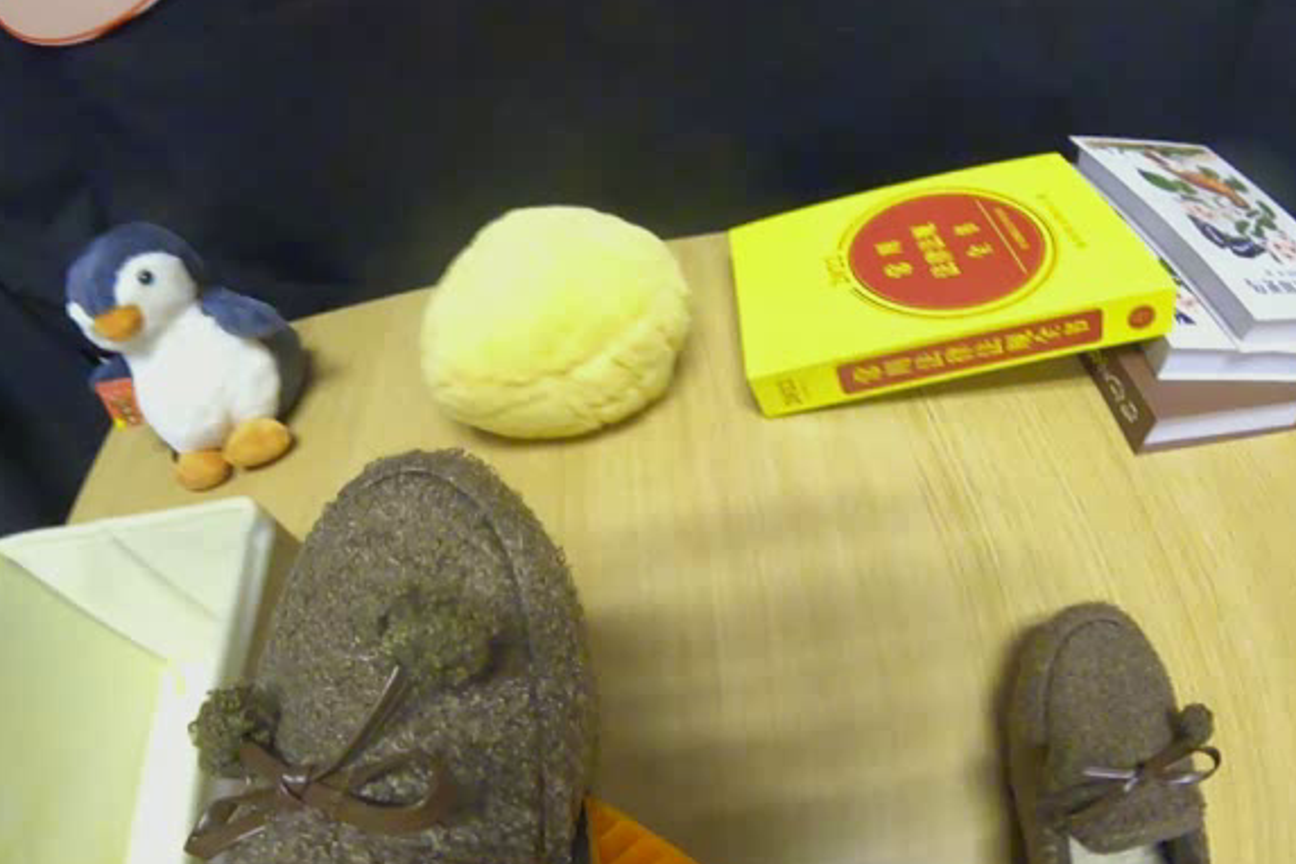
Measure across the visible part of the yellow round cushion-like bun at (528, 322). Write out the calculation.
True span ≈ 15.5 cm
Endpoints: (424, 322), (688, 322)
Span in the image = 688 − 424 = 264 px
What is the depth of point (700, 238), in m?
0.560
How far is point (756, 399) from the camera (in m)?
0.425
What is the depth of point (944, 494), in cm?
37.4
